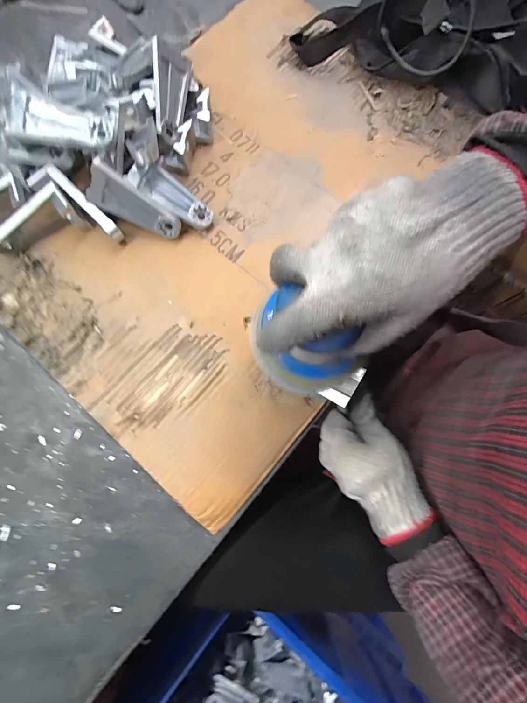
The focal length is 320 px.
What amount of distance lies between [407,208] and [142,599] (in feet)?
1.233

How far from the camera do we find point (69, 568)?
290mm

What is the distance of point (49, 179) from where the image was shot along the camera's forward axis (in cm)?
32.8

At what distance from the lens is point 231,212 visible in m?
0.366

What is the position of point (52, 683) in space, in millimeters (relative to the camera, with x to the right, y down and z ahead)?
(-174, 273, 265)

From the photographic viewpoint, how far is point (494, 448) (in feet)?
0.800

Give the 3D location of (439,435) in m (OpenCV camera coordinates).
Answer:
(0.185, 0.088, 0.339)

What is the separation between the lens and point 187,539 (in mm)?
294

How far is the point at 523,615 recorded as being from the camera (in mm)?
188

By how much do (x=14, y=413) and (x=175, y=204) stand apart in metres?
0.268

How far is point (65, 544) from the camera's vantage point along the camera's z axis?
29.4 centimetres

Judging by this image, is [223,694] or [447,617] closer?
[447,617]

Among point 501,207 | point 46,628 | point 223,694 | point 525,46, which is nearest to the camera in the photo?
point 501,207

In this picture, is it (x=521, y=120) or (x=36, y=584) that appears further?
(x=36, y=584)

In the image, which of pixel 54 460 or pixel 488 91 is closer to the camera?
pixel 54 460

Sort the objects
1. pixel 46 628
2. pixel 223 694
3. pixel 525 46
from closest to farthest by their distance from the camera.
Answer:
pixel 46 628
pixel 525 46
pixel 223 694

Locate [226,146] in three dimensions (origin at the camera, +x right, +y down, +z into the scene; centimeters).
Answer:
(-4.4, -24.4, 38.5)

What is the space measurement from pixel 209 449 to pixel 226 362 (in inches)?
3.37

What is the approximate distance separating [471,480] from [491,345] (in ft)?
0.865

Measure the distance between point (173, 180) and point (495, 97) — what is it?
0.383 meters

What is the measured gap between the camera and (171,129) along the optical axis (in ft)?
1.180

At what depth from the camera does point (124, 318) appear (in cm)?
33.7

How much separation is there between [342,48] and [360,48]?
0.023 m
